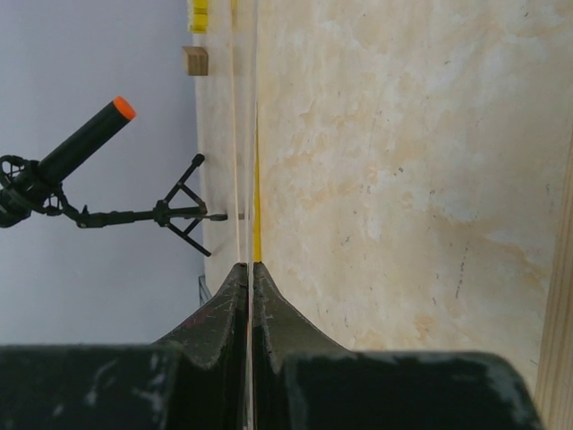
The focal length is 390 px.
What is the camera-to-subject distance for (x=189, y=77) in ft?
2.364

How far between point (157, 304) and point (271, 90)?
597 millimetres

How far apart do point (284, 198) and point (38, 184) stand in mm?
354

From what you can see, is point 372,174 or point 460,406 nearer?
point 460,406

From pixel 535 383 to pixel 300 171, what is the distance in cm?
19.7

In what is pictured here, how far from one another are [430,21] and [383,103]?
42 mm

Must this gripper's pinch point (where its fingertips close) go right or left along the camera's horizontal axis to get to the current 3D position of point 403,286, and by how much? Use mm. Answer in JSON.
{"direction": "right", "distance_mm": 70}

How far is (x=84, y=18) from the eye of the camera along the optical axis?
2.089 feet

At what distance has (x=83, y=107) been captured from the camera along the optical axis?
66.3cm

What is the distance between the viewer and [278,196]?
0.334m

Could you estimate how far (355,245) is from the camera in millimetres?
226

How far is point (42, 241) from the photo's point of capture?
0.680 metres

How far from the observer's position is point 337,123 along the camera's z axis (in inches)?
9.15

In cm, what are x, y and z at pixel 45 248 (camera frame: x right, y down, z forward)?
(-44.7, 6.2, 68.4)

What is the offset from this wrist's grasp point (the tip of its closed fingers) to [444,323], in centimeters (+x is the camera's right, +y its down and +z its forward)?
(8.0, 2.4, 1.8)

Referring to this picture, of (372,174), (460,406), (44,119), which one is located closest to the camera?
(460,406)

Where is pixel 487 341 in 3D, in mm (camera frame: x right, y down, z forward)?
(74, 47, 147)

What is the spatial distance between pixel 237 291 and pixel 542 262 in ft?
0.311

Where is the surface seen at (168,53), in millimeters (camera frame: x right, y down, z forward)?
(-217, -297, 697)

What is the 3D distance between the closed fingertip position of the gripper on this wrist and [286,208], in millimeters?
173

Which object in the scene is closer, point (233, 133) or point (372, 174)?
point (372, 174)

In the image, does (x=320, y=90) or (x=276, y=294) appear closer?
(x=276, y=294)

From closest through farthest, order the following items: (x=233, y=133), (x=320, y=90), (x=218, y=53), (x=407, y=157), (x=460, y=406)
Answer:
(x=460, y=406), (x=407, y=157), (x=320, y=90), (x=233, y=133), (x=218, y=53)

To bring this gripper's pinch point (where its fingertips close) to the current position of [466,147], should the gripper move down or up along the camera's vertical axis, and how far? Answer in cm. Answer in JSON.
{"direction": "up", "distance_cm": 4.7}

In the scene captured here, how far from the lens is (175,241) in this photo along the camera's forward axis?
77.2 cm

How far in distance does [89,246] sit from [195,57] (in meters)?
0.411

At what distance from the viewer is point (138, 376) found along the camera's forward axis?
1.22 inches
